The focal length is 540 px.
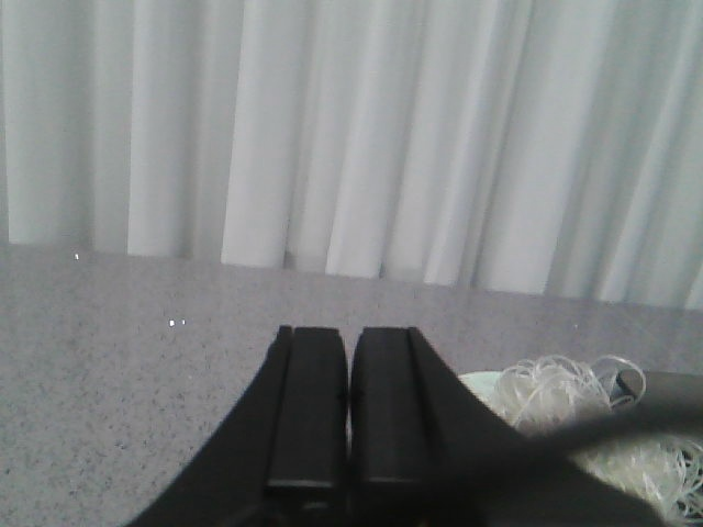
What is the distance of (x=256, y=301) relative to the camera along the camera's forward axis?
0.659 metres

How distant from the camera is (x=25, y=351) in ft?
1.641

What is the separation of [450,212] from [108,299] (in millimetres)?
448

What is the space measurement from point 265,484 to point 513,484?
0.100 feet

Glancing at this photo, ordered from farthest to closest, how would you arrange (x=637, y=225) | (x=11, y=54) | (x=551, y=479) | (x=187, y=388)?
(x=637, y=225)
(x=11, y=54)
(x=187, y=388)
(x=551, y=479)

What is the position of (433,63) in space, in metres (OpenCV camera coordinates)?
(0.105, -0.229, 0.702)

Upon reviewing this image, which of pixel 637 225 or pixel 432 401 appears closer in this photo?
pixel 432 401

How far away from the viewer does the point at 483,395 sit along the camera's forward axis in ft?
1.623

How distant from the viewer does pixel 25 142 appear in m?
0.698

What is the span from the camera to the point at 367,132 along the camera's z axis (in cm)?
70.7

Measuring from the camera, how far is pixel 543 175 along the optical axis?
2.454 feet

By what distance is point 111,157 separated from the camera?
0.733m

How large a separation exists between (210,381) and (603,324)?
1.703 ft

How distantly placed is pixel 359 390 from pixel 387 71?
643 mm

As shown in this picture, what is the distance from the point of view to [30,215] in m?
0.733

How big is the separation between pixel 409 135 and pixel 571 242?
0.972 ft

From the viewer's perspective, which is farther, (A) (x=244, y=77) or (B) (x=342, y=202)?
(B) (x=342, y=202)

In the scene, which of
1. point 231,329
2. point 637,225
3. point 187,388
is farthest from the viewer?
point 637,225

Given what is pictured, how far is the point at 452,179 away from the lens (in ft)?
2.419

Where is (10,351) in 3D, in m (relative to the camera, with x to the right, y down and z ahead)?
(-0.313, 0.103, 0.497)

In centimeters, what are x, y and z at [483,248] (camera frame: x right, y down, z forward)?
(19.8, 1.4, 81.1)

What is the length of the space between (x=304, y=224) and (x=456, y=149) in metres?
0.237
